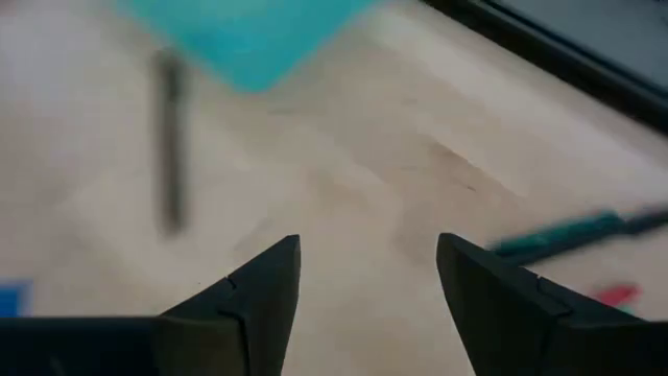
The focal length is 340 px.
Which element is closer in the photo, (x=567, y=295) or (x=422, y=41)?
(x=567, y=295)

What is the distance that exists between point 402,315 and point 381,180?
82 millimetres

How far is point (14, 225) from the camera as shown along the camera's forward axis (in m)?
0.195

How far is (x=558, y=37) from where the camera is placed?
0.258m

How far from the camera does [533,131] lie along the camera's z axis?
240 mm

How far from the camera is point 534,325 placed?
0.204 feet

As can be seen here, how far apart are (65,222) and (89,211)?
0.55 inches

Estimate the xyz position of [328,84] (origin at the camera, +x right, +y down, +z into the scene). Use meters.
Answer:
(-0.005, -0.078, 0.250)

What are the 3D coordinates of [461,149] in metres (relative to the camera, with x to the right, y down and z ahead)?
(0.086, -0.027, 0.230)

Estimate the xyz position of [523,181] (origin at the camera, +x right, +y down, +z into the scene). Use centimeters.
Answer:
(12.4, -0.6, 22.2)

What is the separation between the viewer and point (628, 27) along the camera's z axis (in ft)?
0.940

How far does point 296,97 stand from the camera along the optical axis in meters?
0.244

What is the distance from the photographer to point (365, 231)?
203mm

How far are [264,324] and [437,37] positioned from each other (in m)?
0.275

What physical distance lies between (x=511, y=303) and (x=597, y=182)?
21.1 cm

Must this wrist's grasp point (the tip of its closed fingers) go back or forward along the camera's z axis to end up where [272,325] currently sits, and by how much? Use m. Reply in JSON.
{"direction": "back", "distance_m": 0.034}

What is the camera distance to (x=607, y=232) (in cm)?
20.3

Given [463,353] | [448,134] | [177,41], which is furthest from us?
[177,41]

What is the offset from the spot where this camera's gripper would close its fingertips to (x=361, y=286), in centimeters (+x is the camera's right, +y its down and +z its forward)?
(0.4, 3.6, 8.0)

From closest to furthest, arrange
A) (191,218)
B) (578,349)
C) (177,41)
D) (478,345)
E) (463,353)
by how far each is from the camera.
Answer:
(578,349), (478,345), (463,353), (191,218), (177,41)

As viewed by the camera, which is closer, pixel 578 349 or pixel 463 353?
pixel 578 349

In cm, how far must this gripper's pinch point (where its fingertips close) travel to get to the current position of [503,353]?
4.8

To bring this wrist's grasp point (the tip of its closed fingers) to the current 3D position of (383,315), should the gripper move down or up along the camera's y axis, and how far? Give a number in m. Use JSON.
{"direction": "down", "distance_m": 0.050}

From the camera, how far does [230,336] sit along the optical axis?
5.4 cm

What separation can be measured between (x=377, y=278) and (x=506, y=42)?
21.9cm

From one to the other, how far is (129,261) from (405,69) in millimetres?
226

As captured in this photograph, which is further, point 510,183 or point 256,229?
point 510,183
